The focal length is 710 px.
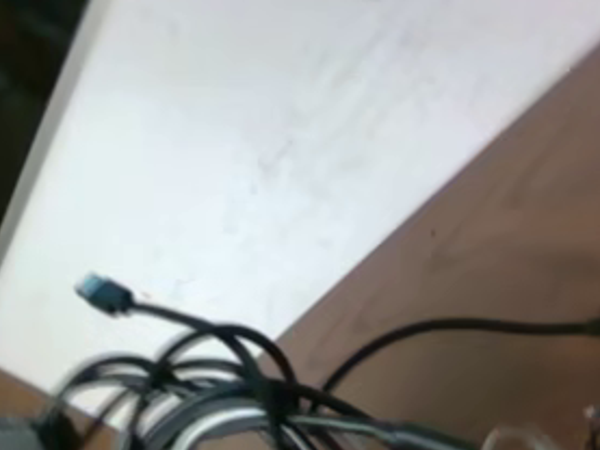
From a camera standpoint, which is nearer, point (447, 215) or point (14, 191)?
point (447, 215)

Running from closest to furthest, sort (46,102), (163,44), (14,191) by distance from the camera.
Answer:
1. (163,44)
2. (46,102)
3. (14,191)

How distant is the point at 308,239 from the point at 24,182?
0.34 meters

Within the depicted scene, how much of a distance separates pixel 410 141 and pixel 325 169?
8.6cm

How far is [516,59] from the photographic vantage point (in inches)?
23.19

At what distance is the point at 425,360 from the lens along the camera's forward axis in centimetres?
51.6

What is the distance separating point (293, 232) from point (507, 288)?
0.31m

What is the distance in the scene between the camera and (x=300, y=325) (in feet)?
2.63

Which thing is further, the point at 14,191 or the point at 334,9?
the point at 14,191

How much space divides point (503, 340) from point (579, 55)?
24.9cm

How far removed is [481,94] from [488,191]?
9.2cm

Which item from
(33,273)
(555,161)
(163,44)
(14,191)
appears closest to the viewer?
(555,161)

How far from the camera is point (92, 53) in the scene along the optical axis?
66.2 centimetres

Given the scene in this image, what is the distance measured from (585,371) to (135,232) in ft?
1.79

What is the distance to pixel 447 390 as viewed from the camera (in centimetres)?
47.3

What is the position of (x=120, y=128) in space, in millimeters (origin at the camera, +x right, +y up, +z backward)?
(-186, 99, -710)

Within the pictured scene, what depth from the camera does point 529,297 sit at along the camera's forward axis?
0.45m

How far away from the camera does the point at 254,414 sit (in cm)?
24.1

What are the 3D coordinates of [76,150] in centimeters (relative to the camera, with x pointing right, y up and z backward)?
(-24.2, 8.1, -74.1)

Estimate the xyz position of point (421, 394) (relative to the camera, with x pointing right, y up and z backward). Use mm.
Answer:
(82, -118, -497)

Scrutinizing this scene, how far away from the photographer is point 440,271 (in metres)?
0.57

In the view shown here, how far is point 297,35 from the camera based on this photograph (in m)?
0.61

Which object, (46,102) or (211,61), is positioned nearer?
(211,61)
